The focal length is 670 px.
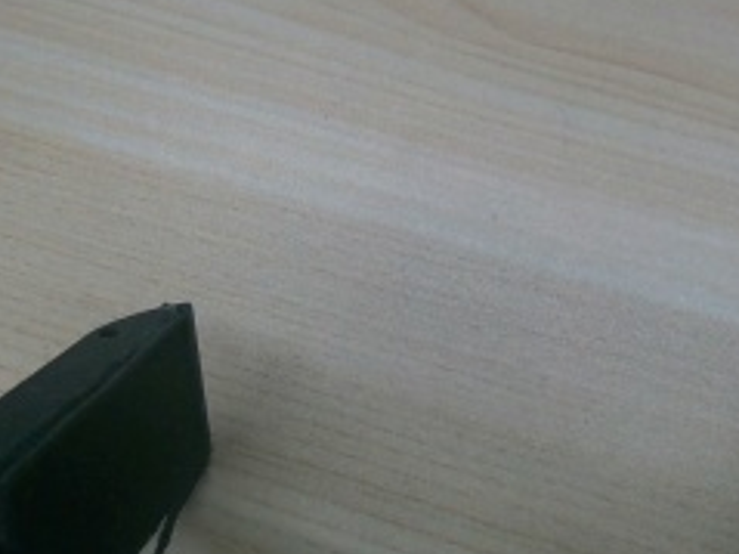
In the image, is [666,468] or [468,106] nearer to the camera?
[666,468]

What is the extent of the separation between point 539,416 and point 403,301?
2.8 centimetres

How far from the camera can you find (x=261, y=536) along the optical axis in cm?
9.5

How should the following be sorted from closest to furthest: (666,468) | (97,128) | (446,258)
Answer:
(666,468)
(446,258)
(97,128)

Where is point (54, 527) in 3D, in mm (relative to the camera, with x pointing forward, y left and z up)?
(62, 27, -22)

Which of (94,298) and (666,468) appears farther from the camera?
(94,298)

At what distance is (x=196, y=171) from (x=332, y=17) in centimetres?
4.4

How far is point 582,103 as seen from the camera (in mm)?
123

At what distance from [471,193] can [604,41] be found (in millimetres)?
46

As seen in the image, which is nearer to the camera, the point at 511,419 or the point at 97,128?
the point at 511,419

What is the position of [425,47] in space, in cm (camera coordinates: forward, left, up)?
(13.5, -1.2, 4.6)

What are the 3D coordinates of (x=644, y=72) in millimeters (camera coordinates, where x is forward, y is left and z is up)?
(125, -54, 40)

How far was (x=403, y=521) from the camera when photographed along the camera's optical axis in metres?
0.093

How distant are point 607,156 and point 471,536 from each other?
0.070 m

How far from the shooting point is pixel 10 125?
5.39 inches

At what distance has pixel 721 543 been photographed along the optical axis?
0.281ft

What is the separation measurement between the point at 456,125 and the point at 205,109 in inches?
1.87

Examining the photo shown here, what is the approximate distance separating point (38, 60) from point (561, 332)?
116mm

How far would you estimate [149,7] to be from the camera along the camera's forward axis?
0.487 feet

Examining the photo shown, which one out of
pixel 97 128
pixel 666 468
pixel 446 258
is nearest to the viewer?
pixel 666 468

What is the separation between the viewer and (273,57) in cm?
13.8

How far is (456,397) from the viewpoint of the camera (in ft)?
0.330

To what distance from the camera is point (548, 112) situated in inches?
4.85
